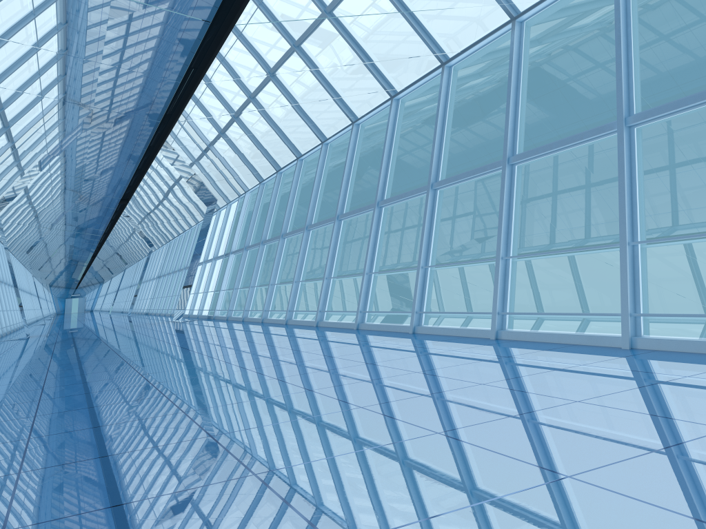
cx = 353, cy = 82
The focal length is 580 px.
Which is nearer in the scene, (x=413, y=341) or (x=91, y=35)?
(x=91, y=35)

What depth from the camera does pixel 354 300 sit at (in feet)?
105

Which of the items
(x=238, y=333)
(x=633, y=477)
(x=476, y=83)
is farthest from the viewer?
(x=476, y=83)

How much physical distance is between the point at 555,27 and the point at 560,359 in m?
53.0

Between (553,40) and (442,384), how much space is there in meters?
53.2

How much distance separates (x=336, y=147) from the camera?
38.7m

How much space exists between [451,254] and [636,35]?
30.8 m

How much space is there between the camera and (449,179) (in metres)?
9.41

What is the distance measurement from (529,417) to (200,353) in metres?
6.74

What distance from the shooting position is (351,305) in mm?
31734

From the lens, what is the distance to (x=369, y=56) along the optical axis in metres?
9.00

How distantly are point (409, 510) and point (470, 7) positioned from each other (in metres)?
6.51

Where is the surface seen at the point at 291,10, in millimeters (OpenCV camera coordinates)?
(-675, -789, 6381)

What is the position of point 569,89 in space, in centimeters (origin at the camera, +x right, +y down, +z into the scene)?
(1962, 64, 5281)

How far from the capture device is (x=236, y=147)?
13186 millimetres

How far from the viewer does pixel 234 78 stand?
26.9 feet

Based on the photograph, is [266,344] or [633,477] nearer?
[633,477]

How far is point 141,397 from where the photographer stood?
5.16 metres

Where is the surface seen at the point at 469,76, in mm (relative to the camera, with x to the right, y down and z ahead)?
(9870, -563, 49300)

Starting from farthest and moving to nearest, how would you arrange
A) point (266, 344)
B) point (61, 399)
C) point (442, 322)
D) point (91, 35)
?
point (442, 322) > point (266, 344) > point (91, 35) > point (61, 399)

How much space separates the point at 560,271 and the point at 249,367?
44.2 m

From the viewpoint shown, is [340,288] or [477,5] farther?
[340,288]

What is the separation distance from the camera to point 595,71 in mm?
54193
